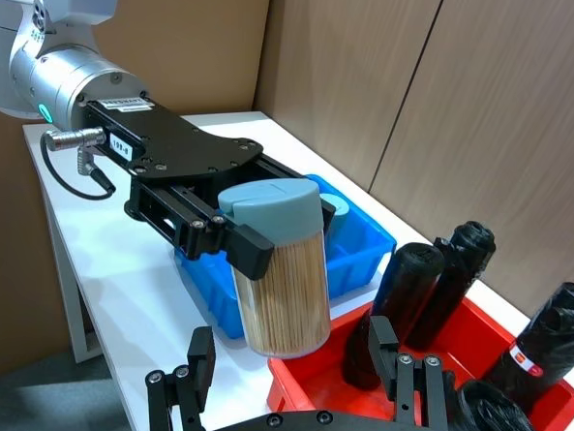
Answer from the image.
The camera's distance to the jar @ x=280, y=282 comes out to 17.4 centimetres.
Comparing point x=433, y=384 and point x=367, y=390, the smaller distance from the camera belongs to point x=433, y=384.
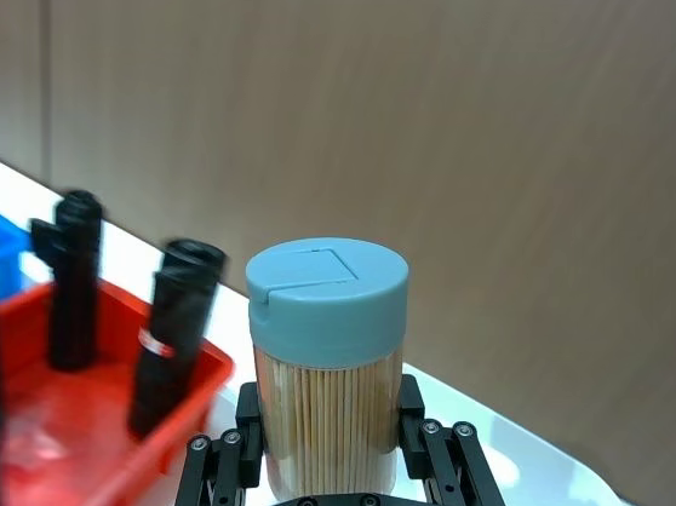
The camera's distance to point x=258, y=82 comes out to 46.1 centimetres.
Comparing the jar @ x=326, y=369 and point x=89, y=304, the smaller distance from the camera belongs to the jar @ x=326, y=369.
